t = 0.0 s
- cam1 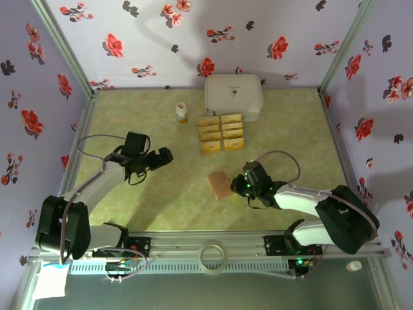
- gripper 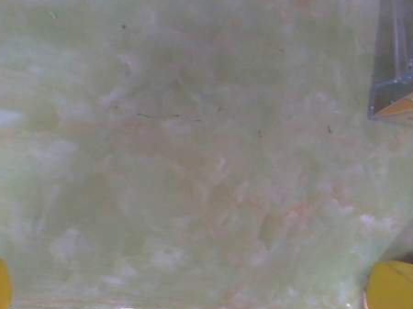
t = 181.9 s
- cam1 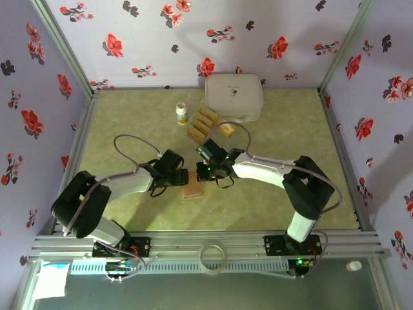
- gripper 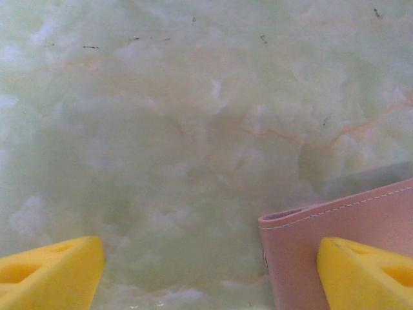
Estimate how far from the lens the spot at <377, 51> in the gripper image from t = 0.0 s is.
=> 9.5 in
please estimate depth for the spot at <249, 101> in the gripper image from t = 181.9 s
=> 4.0 in
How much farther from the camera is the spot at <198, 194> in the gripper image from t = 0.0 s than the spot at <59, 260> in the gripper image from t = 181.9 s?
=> 4.5 in
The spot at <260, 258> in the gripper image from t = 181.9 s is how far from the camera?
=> 4.0 in
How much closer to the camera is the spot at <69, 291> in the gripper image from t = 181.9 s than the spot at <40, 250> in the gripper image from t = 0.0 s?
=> 3.0 in
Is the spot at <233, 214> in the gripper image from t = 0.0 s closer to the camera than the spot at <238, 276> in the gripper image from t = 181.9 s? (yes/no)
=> no
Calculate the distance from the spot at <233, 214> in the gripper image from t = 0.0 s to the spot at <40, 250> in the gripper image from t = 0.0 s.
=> 3.8 in
